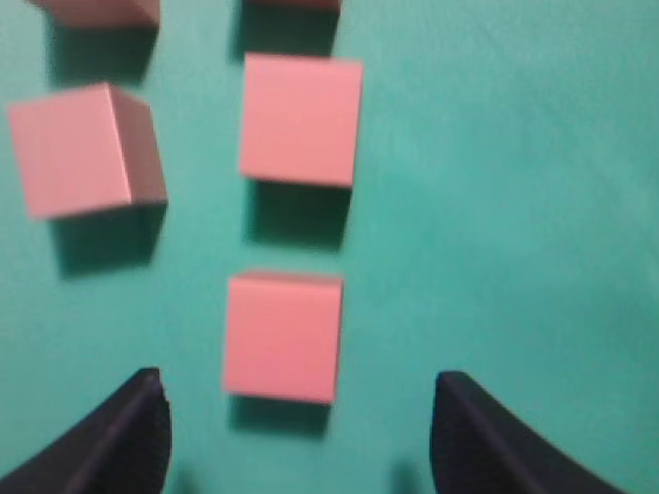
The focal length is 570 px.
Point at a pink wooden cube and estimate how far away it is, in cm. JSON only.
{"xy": [82, 2], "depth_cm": 15.5}
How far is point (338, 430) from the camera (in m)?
0.184
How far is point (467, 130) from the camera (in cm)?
17.2
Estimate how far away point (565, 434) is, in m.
0.179
